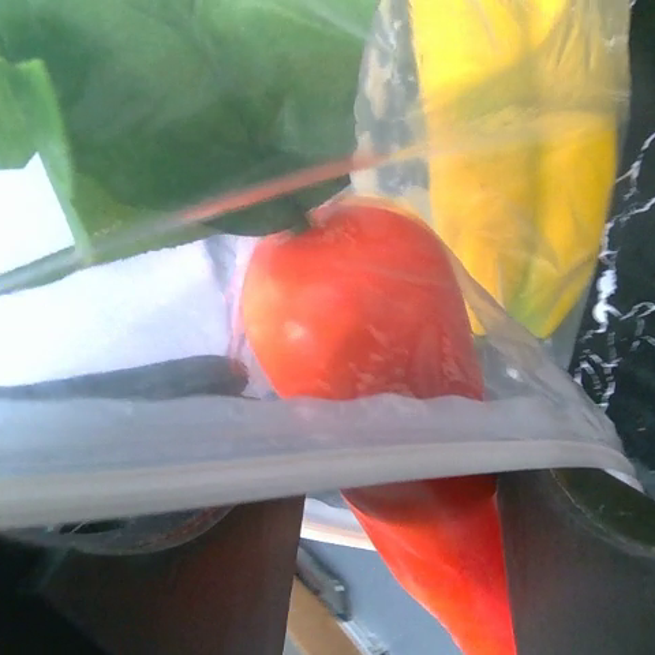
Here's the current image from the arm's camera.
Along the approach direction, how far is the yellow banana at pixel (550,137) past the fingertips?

9.3 cm.

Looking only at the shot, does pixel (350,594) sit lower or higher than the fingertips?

Lower.

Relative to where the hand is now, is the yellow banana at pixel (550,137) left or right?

Right.

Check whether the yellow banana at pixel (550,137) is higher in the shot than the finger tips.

Yes.

